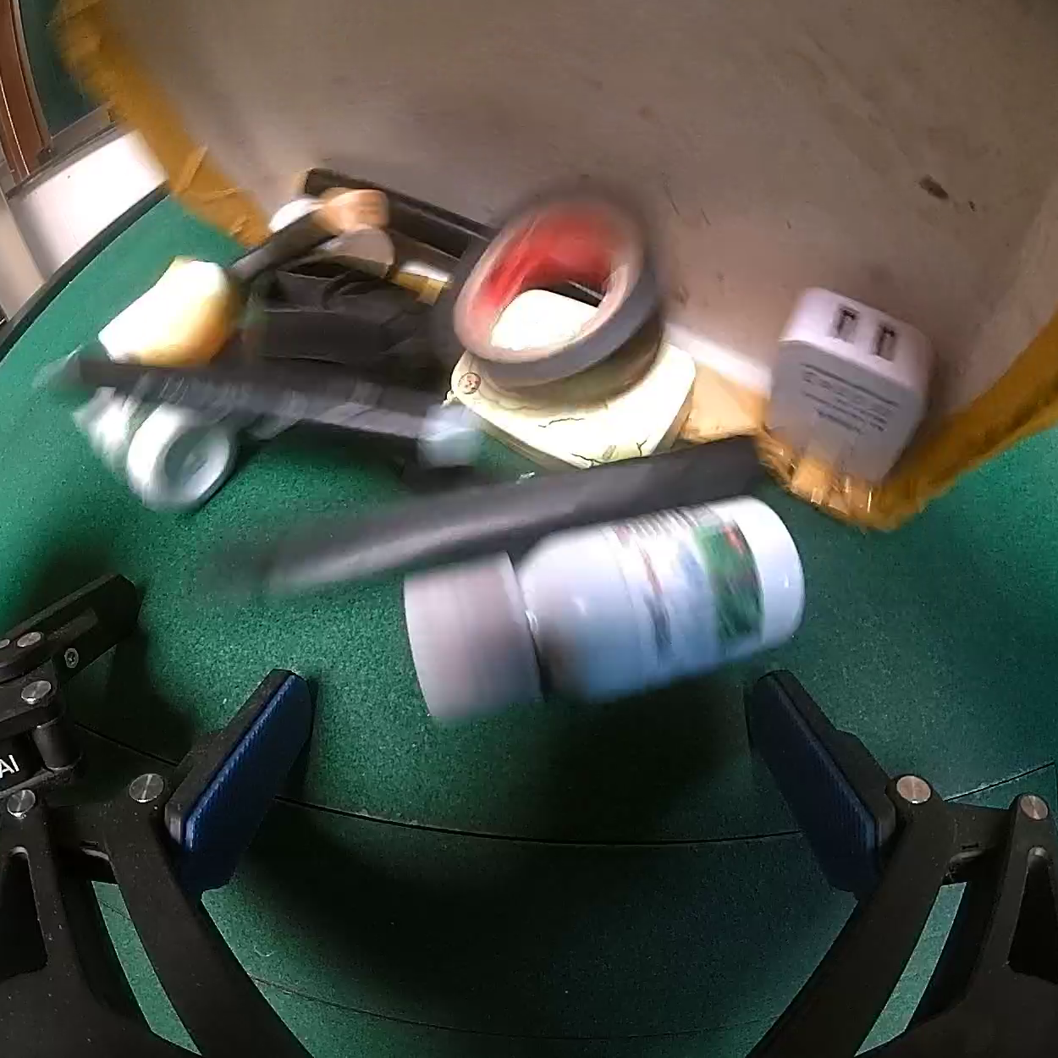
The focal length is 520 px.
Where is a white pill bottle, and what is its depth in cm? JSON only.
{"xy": [631, 605], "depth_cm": 8.6}
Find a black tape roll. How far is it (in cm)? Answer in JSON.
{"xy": [622, 333], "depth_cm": 11.0}
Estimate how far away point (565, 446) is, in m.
0.121
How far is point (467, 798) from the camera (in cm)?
9.8
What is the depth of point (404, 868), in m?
0.089
